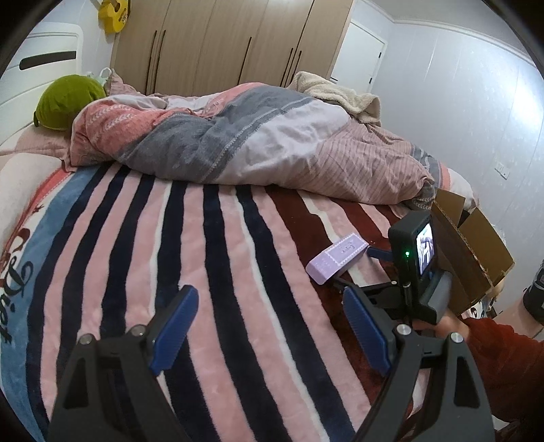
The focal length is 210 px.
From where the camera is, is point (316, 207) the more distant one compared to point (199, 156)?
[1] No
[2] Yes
[2] Yes
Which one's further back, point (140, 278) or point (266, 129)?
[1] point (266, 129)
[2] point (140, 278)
[1] point (266, 129)
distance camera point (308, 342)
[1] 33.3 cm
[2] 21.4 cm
[2] 21.4 cm
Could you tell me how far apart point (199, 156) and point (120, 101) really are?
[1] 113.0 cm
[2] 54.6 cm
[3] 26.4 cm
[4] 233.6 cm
[3] 26.4 cm
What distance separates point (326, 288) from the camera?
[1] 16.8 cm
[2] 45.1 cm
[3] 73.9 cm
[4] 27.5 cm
[4] 27.5 cm
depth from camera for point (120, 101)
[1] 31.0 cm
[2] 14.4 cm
[1] 31.0 cm
